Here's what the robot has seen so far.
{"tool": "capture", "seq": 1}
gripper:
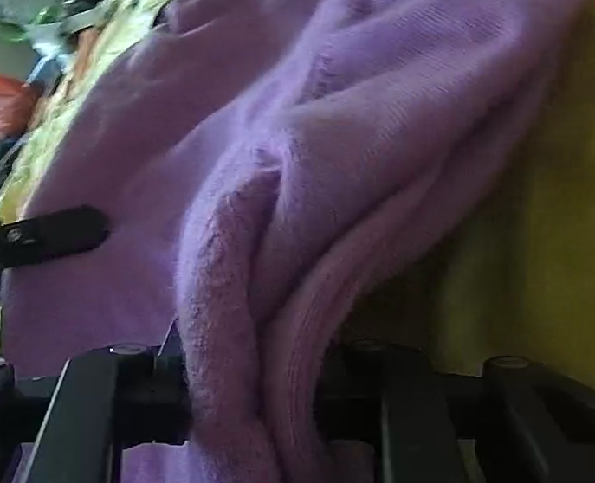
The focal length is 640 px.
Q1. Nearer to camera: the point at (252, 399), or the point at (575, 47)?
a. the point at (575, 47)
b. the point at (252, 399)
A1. b

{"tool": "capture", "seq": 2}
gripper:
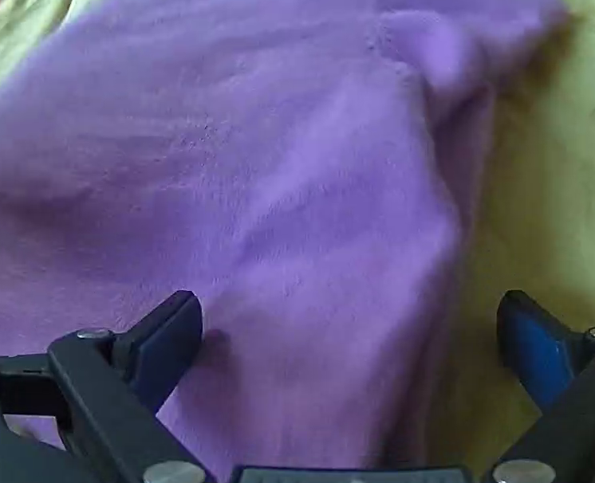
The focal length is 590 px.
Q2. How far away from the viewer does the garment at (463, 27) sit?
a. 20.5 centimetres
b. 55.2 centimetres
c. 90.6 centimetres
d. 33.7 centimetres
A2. a

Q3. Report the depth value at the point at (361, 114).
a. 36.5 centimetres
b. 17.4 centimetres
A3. b

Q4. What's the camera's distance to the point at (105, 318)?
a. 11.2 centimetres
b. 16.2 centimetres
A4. b

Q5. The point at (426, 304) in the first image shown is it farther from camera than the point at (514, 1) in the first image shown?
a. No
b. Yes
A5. b

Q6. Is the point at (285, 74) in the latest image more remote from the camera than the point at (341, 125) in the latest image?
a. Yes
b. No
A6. a

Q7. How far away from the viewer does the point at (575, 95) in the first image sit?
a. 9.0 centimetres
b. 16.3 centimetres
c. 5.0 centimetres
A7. b

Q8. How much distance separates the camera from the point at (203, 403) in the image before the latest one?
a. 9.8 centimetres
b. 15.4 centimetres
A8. a

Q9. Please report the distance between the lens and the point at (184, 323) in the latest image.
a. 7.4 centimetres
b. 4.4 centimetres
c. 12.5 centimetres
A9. c

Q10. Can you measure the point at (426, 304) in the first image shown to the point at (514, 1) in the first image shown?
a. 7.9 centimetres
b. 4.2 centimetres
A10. a

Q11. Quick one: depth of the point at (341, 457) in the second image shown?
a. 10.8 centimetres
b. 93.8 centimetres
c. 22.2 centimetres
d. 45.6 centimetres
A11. a

